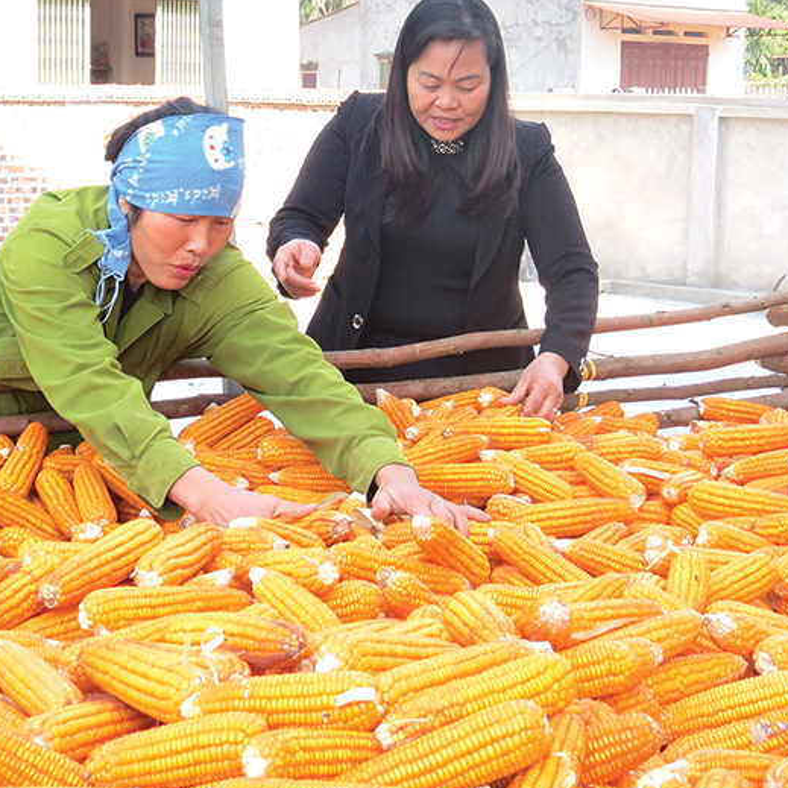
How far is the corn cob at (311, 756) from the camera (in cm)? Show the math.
Endpoints: (242, 752), (382, 752)
True size ~ 18.1 cm
Size in pixels = 382 - 242 = 140 px
Focal length ~ 1230 px
Depth = focal length * true size / size in pixels = 1230 * 18.1 / 140 = 159.0 cm
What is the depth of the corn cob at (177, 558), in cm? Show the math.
Endpoints: (136, 585), (218, 526)
True size ~ 17.6 cm
Size in pixels = sqrt((218 - 136)**2 + (585 - 526)**2) = 101 px
Depth = focal length * true size / size in pixels = 1230 * 17.6 / 101 = 214.3 cm
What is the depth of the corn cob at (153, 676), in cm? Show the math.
Endpoints: (80, 652), (248, 675)
True size ~ 24.0 cm
Size in pixels = sqrt((248 - 80)**2 + (675 - 652)**2) = 170 px
Depth = focal length * true size / size in pixels = 1230 * 24.0 / 170 = 173.6 cm
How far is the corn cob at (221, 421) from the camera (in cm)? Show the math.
Endpoints: (182, 446), (252, 397)
True size ~ 21.4 cm
Size in pixels = sqrt((252 - 182)**2 + (446 - 397)**2) = 85 px
Depth = focal length * true size / size in pixels = 1230 * 21.4 / 85 = 309.7 cm
